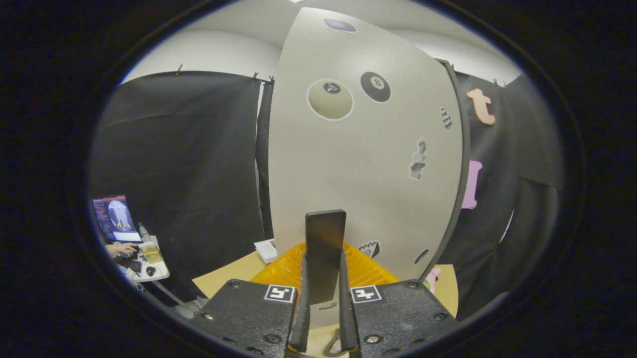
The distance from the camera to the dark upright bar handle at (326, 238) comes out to 125 millimeters.
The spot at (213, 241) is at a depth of 949 millimeters.
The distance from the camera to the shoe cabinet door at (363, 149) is 152 millimeters.
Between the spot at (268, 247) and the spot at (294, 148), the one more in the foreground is the spot at (294, 148).
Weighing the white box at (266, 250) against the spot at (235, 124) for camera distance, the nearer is the white box at (266, 250).
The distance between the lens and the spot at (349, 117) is 144 millimeters.
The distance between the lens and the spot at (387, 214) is 174 millimeters.
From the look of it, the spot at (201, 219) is 886 millimeters from the camera.
